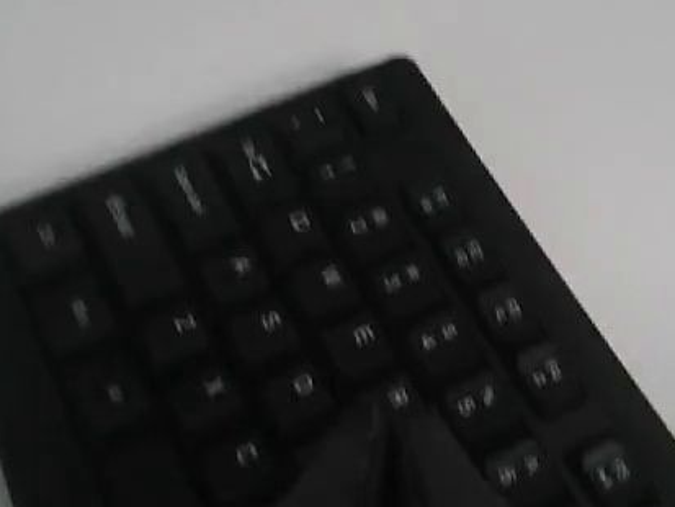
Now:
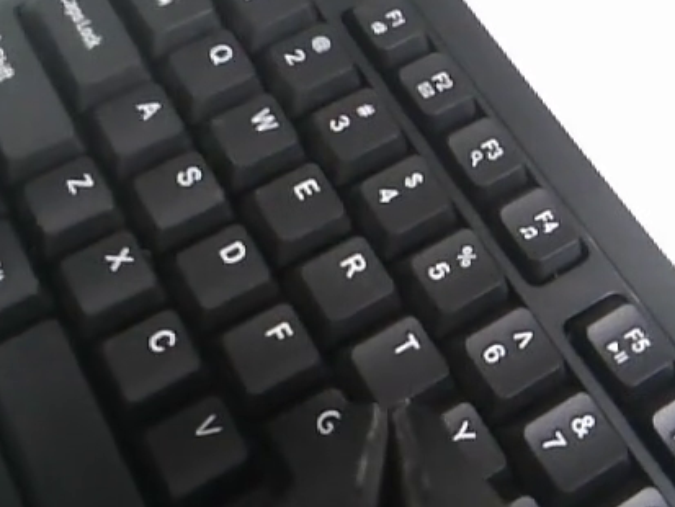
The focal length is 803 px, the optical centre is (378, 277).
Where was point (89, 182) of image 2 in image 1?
[192, 323]
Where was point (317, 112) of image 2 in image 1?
[374, 268]
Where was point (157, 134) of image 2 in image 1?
[249, 288]
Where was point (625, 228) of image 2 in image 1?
[616, 376]
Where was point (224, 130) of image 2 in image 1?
[299, 282]
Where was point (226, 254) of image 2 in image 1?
[298, 384]
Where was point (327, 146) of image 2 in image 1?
[381, 297]
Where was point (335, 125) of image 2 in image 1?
[388, 280]
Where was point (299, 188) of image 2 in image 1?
[357, 332]
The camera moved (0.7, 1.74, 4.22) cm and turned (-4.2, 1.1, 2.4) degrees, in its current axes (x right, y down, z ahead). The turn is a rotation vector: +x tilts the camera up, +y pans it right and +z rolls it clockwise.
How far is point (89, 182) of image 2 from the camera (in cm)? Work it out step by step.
Same point in image 1: (192, 323)
Lens distortion: small
With the camera's turn undone = (192, 323) rotated by (4.2, -1.1, -2.4) degrees = (177, 272)
Parallax in y = 272 − 182 = 90 px
Pixels from centre = 272 − 277 = -5 px
Depth = (focal length × move down − pixels from centre × move ahead) / parallax = (803 × 1.74 − (-5) × 4.22) / 90 = (1397.22 − (-21.1)) / 90 = 1418.32 / 90 = 15.8 cm
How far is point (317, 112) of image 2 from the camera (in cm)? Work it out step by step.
Same point in image 1: (374, 268)
Lens distortion: small
With the camera's turn undone = (374, 268) rotated by (4.2, -1.1, -2.4) degrees = (357, 209)
Parallax in y = 209 − 112 = 97 px
Pixels from centre = 209 − 277 = -68 px
Depth = (focal length × move down − pixels from centre × move ahead) / parallax = (803 × 1.74 − (-68) × 4.22) / 97 = (1397.22 − (-286.96)) / 97 = 1684.18 / 97 = 17.4 cm
